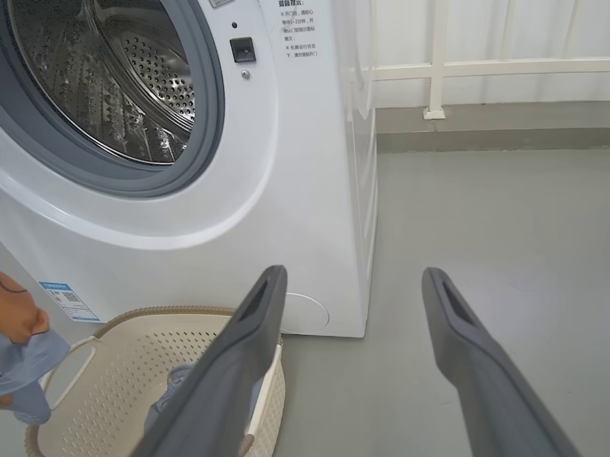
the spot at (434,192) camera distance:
86.0 cm
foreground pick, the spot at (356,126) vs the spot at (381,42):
the spot at (356,126)
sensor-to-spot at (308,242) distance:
43.4 cm
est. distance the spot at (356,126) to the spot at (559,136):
88.0 cm
